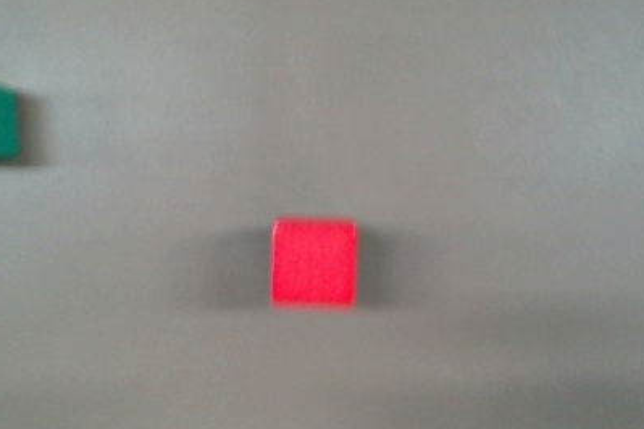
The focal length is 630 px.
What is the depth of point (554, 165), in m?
0.444
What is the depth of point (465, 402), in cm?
46.4
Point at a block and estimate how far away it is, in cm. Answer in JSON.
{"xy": [312, 249], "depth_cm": 39.7}
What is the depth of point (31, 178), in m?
0.456
